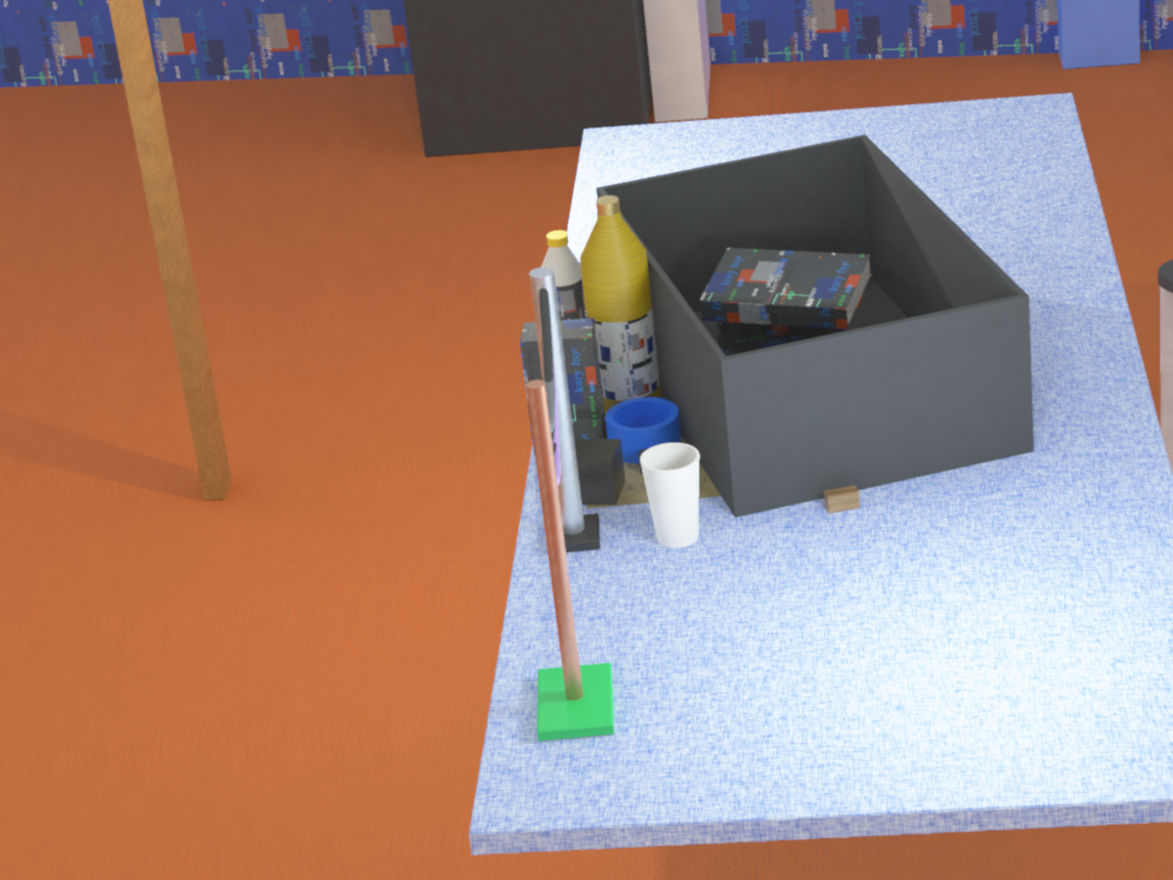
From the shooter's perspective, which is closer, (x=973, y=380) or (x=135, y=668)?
(x=973, y=380)

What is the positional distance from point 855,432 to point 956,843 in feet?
2.56

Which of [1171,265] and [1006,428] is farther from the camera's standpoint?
[1171,265]

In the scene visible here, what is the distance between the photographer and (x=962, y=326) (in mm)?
3399

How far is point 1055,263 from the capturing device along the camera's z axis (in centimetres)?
399.5

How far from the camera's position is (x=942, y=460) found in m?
3.48

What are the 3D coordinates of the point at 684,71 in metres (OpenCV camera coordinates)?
(0.229, -0.860, 6.419)

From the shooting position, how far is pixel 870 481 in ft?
11.36

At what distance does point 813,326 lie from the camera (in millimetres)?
3670

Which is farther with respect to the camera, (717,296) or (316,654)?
(316,654)

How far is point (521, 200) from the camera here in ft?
20.18

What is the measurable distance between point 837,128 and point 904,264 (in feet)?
2.46

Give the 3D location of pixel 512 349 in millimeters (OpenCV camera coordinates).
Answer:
(-147, -180, 5482)

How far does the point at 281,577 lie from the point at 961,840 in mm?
1409

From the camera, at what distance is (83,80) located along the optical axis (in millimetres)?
7133

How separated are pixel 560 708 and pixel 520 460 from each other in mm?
2016

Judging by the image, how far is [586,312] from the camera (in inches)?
143.18
